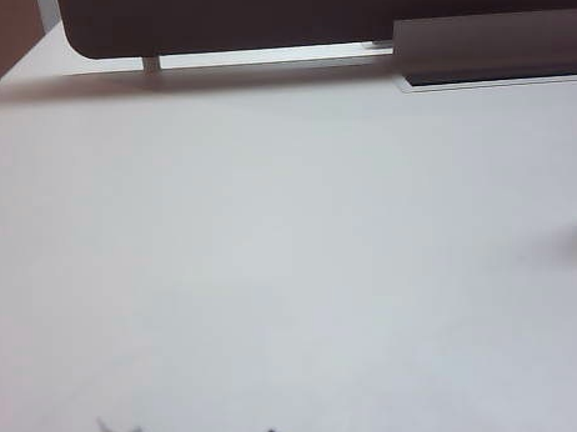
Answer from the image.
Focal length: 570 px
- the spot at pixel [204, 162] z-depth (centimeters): 51.3
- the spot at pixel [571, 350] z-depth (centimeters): 30.5
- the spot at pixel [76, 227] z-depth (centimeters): 42.1
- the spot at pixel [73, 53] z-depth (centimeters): 84.6
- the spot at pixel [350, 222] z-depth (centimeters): 41.9
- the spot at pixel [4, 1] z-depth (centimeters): 101.8
